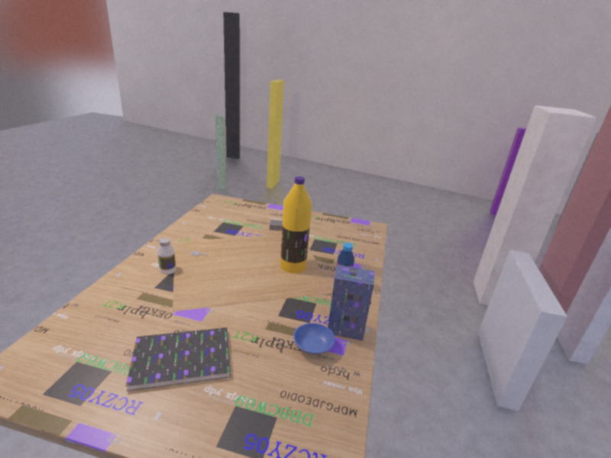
Estimate depth: the box seen at <350, 301>.
a) 182.4 centimetres b) 89.8 centimetres
Answer: b)
Measure the straight-line distance from the bowl seen at <314, 338> to the box seen at <350, 301>.
a) 7.8 centimetres b) 13.9 centimetres
Answer: b)
Given the spot at <258, 433> and the bottle seen at <166, 256>, return the one closer to the camera.
a) the spot at <258, 433> b) the bottle seen at <166, 256>
Answer: a)
How much distance separates the camera from the bowl seen at <314, 338>?
a) 846.9 centimetres b) 194.7 centimetres c) 93.3 centimetres d) 406.1 centimetres
Answer: c)
Estimate the distance between the camera and the spot at <321, 241>.
a) 66.5 centimetres b) 139.8 centimetres c) 31.7 centimetres
Answer: b)
Relative to the camera, is the spot at <192, 374> nearer than the spot at <301, 311>?
a) No b) Yes
Answer: b)
Kindly provide the distance between the spot at <258, 433> and the bottle seen at <166, 256>.
a) 29.6 centimetres b) 60.4 centimetres
Answer: b)
Let me know the depth of the spot at <305, 233>.
a) 77.1 centimetres b) 113.9 centimetres
Answer: b)
